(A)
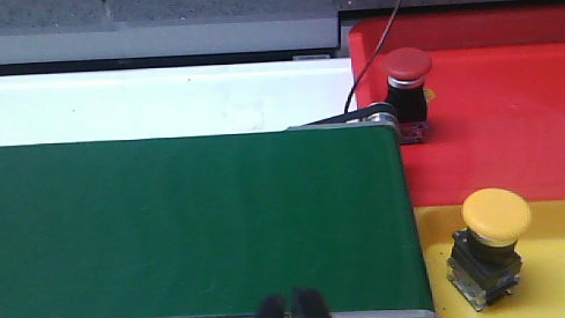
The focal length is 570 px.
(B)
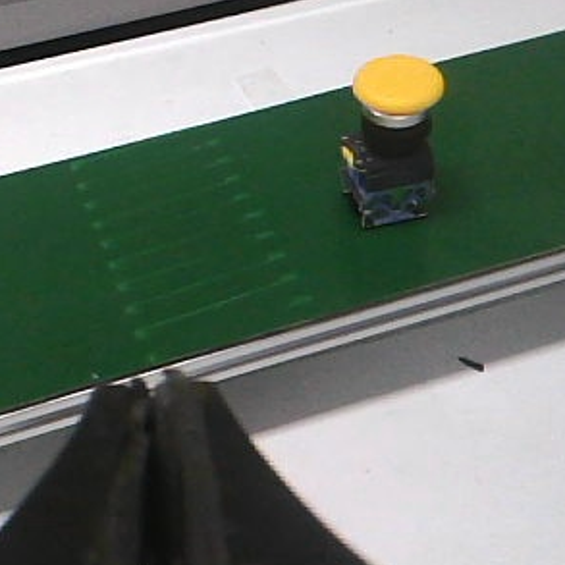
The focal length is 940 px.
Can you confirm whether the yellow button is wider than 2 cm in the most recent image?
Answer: Yes
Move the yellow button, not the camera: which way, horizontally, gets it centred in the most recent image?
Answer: Left
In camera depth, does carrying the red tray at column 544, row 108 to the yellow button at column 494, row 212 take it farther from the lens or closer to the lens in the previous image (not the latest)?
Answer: Closer
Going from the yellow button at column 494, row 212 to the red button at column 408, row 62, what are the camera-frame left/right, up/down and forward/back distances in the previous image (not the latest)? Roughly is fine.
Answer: 3 cm to the left, then 11 cm up, then 11 cm forward
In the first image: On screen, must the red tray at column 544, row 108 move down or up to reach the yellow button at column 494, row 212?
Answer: Down
